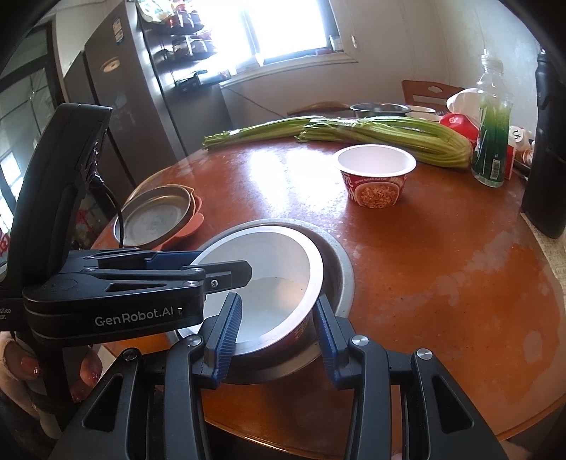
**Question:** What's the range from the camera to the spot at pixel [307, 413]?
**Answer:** 0.112m

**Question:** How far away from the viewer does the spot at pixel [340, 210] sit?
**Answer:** 0.263m

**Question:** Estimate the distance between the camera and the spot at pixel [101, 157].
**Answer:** 1.055m

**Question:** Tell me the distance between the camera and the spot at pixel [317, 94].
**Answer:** 1.129m

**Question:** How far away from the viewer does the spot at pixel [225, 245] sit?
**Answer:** 0.178m

